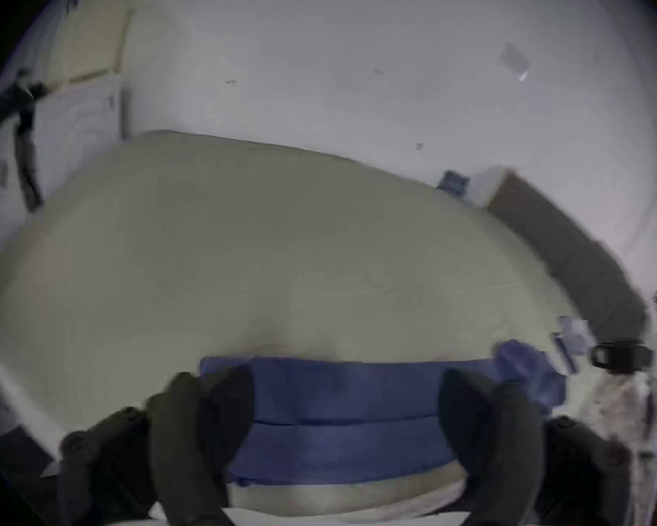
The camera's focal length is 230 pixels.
Tell which is farther away: the point at (241, 222) or the point at (189, 352). point at (241, 222)
Tell which is farther away: the point at (178, 152) or the point at (359, 346). point at (178, 152)
Tell which is farther away: the point at (374, 348) or the point at (166, 154). point at (166, 154)
What's the spatial distance between the point at (166, 154) and the point at (189, 352) in cm? Just the number. 75.9
Please determine how far apart the point at (241, 222) and the point at (359, 346) are. [cm] Just the number. 33.1
the depth at the point at (440, 175) in cm? Just the number. 112.4
What's the as-the-crow-flies distance from the point at (178, 152) to the point at (440, 175) in cm? Just the number. 128.1
